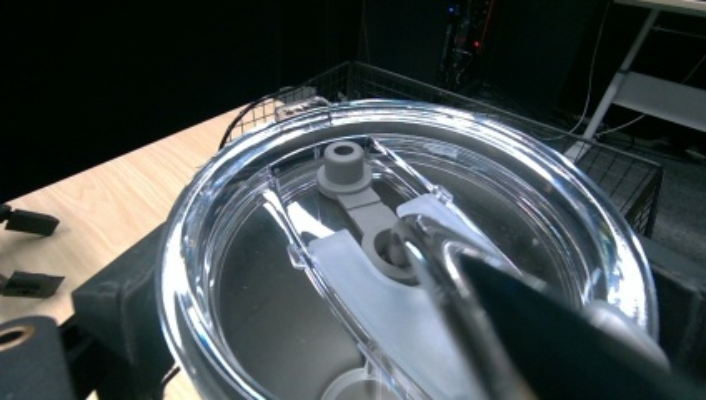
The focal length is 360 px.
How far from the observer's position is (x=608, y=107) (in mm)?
1614

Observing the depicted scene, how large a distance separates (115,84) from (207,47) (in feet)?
1.15

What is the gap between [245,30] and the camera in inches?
55.82

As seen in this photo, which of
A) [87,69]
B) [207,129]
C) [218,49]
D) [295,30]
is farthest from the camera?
[295,30]

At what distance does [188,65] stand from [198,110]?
6.69 inches

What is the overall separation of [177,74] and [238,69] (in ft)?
0.91

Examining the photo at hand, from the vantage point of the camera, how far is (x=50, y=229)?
41.2 centimetres

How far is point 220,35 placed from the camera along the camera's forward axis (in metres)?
1.33

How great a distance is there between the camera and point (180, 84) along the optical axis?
4.164 feet

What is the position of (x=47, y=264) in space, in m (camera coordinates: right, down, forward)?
(-0.332, 0.070, 0.391)

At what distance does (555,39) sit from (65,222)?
1.89 meters

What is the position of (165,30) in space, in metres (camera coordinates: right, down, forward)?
(-0.601, -0.543, 1.157)

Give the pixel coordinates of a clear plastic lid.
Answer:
(400, 207)

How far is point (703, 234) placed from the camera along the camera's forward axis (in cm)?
136.9

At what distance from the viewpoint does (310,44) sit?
1670mm

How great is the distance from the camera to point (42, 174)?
1.02 metres

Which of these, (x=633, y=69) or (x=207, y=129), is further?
(x=633, y=69)

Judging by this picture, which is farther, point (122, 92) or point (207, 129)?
point (122, 92)
